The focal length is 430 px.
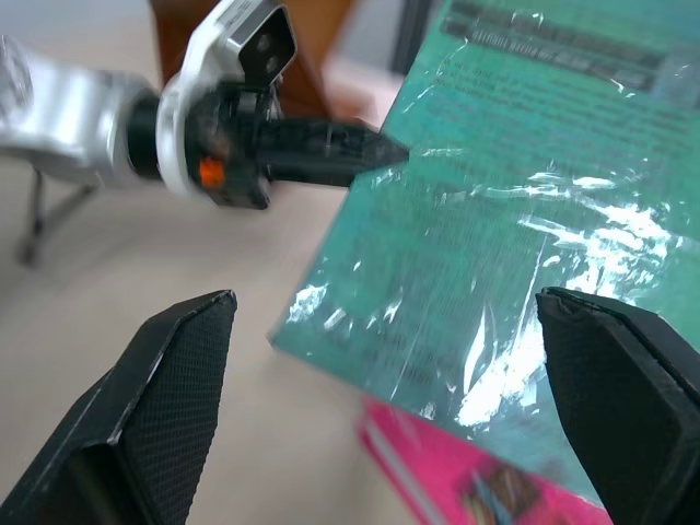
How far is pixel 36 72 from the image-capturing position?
22.1 cm

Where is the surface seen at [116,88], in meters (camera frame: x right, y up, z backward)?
(-0.122, 0.093, -0.228)

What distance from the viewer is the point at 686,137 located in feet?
0.561

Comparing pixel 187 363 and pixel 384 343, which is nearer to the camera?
pixel 187 363

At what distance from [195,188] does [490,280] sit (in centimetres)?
16.1

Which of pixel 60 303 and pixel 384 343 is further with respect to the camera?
pixel 60 303

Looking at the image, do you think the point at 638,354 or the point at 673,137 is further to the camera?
the point at 673,137

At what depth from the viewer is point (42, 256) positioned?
316mm

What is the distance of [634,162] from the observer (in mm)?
170

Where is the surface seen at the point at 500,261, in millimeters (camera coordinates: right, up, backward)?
(58, 0, -159)

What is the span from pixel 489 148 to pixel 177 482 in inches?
6.49

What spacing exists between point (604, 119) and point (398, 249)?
0.103 meters

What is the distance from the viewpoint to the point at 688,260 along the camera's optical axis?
153 mm

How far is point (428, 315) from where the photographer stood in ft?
0.504

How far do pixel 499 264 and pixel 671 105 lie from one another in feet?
0.341

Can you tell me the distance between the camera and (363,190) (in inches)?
7.49

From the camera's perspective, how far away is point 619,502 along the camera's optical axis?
70mm
